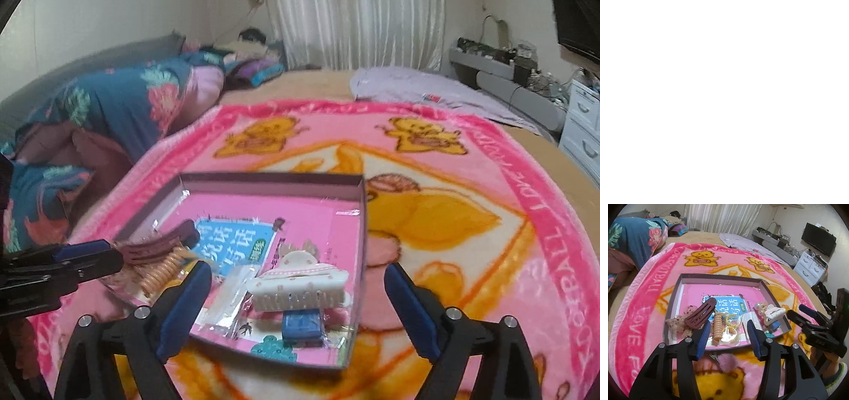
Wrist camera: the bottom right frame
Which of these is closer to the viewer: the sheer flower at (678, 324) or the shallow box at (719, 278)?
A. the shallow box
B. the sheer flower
B
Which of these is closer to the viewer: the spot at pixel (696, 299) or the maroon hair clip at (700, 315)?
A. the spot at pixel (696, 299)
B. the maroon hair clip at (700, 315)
B
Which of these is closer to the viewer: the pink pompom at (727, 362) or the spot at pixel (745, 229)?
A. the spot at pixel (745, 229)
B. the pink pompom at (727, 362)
B
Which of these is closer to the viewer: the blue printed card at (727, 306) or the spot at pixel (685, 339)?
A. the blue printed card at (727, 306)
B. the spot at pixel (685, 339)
B
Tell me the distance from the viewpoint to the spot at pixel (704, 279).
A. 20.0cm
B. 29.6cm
B
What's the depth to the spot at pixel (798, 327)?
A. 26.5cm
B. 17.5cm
A
